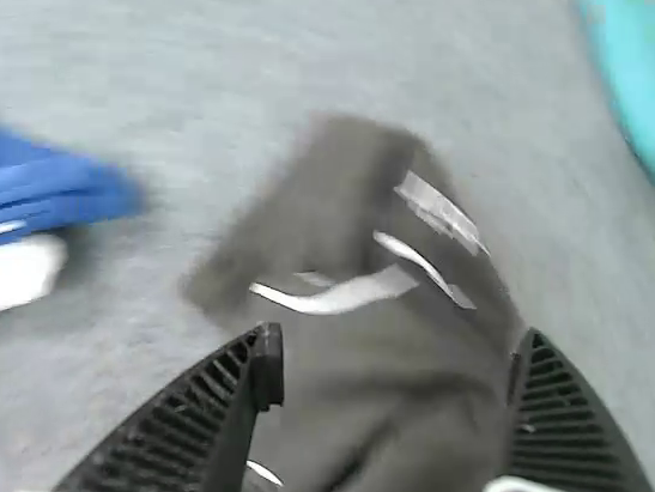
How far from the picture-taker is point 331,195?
325 mm

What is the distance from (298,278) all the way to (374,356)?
60 mm

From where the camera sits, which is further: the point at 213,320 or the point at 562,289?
the point at 562,289

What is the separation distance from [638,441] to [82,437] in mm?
298

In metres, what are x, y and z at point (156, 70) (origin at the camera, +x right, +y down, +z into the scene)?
(-0.107, -0.110, 0.337)

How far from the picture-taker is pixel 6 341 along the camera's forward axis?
0.893 feet

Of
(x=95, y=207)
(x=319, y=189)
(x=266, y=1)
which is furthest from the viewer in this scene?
(x=266, y=1)

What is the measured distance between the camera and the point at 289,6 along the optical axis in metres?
0.368

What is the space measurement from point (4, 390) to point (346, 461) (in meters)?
0.175

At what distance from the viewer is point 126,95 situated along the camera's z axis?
32.8 cm

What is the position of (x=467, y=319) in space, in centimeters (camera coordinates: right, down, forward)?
(8.0, 4.2, 31.5)

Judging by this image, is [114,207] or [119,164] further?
[119,164]

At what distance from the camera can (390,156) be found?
1.116 ft

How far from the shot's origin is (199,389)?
10.5 cm

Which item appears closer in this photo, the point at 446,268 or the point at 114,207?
the point at 114,207

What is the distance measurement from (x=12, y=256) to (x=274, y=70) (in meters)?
0.190

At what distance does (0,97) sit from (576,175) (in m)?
0.357

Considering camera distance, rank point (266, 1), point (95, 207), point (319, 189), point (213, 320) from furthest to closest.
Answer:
1. point (266, 1)
2. point (319, 189)
3. point (213, 320)
4. point (95, 207)

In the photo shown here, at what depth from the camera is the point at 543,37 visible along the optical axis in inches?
15.33

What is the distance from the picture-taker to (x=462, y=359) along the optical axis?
30.6 cm

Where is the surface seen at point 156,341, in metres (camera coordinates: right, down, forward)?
(-0.090, 0.050, 0.284)

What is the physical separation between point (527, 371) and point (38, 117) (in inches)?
12.13

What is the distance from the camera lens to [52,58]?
330 millimetres
